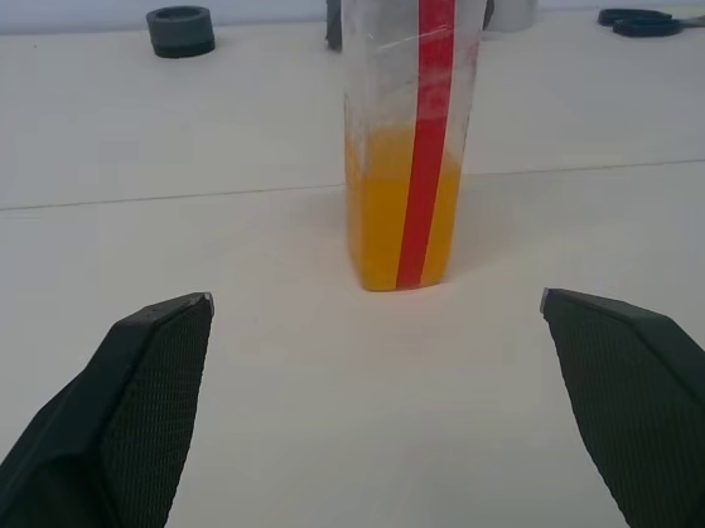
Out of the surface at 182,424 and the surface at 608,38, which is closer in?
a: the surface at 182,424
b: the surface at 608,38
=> a: the surface at 182,424
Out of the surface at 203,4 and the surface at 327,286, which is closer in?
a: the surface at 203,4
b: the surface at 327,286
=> b: the surface at 327,286
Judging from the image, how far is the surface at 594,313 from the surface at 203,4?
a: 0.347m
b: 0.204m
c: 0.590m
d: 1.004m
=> c: 0.590m
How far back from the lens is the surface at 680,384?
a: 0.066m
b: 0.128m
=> a: 0.066m
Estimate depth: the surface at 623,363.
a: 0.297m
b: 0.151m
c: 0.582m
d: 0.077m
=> d: 0.077m
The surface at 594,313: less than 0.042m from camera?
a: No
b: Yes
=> a: No
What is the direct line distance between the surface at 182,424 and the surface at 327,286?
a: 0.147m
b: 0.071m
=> a: 0.147m
